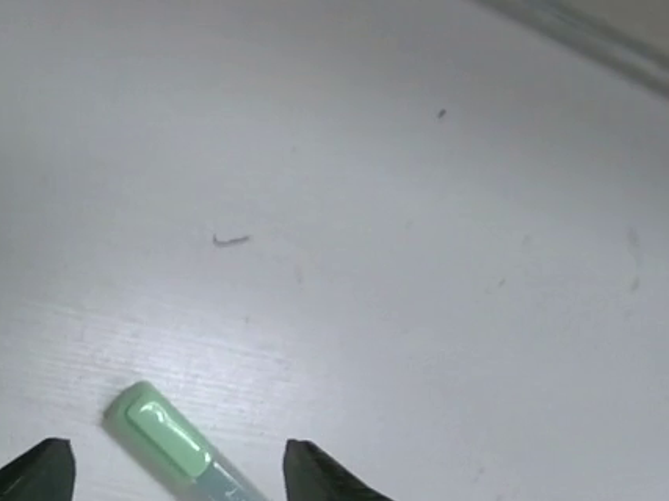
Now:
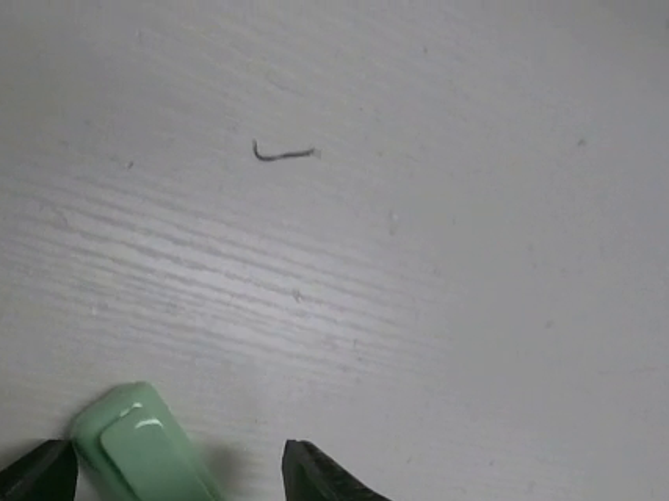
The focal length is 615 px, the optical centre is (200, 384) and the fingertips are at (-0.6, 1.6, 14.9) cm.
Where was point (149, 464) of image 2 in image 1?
[159, 425]
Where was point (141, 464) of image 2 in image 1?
[154, 425]
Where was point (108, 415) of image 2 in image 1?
[130, 399]
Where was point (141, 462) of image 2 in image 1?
[154, 424]
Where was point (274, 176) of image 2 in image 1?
[227, 253]
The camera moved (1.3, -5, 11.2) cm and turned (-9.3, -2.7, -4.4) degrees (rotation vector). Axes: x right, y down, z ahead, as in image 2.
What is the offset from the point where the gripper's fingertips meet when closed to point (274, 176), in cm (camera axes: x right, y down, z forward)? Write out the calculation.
Match in image 1: (227, 253)
Lens distortion: small, but there's too little parallax to triangulate reliably
Depth by eye ≈ 16.5 cm
Right of the camera = (x - centre x) · depth / focal length = (274 - 200) · 16.5 / 615 = 2.0 cm
Down from the camera = (y - centre y) · depth / focal length = (176 - 384) · 16.5 / 615 = -5.6 cm
From the fingertips = (right, down, depth) - fingertips = (2.0, -5.6, 16.5) - (-0.6, 1.6, 14.9) = (2.6, -7.2, 1.6) cm
Is that point where the fingertips would close? no
